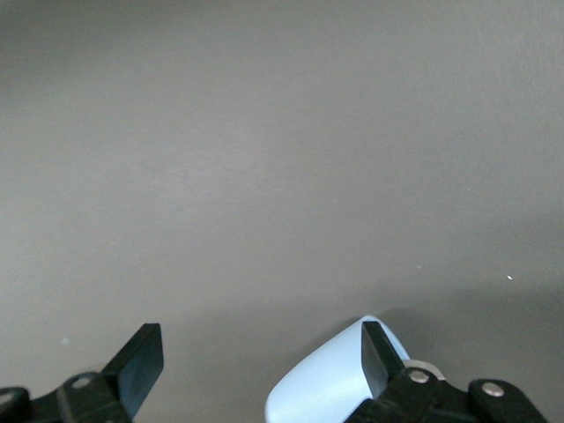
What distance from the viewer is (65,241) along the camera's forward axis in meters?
0.369

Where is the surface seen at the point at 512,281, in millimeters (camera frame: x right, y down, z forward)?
(173, 50, 258)

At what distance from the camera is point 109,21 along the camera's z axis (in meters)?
0.337

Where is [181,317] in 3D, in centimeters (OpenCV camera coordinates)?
(-10.2, 10.1, 33.6)

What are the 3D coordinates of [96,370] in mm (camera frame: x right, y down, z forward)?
(-205, 169, 368)

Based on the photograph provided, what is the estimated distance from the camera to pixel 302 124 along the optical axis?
293 mm

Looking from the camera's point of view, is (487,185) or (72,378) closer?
(72,378)

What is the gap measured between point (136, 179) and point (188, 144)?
67mm

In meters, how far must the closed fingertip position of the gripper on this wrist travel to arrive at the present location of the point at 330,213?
0.151

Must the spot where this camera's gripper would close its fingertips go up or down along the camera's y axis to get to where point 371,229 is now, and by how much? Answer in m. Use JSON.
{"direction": "up", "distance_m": 0.050}

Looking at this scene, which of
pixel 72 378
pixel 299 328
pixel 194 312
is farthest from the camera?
pixel 194 312

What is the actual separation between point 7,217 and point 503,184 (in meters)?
0.503

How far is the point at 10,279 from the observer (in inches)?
15.51

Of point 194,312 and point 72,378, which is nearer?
point 72,378

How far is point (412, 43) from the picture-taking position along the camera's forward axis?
26.6 centimetres

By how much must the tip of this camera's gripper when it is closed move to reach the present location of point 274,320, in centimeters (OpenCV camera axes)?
(0.1, 3.3, 14.7)

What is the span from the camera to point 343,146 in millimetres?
285

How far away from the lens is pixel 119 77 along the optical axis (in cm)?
33.8

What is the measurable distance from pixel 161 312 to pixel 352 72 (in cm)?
28.7

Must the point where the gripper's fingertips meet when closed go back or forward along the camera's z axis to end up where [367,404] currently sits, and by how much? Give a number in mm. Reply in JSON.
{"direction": "back", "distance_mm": 78}

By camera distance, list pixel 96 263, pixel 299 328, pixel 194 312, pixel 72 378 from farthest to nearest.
pixel 96 263 → pixel 194 312 → pixel 299 328 → pixel 72 378

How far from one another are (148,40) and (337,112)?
0.653ft

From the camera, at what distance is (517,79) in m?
0.249

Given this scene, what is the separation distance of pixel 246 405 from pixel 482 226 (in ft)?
0.864

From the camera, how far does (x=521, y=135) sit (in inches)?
9.86

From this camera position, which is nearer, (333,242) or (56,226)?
(333,242)

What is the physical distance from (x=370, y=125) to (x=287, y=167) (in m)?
0.077
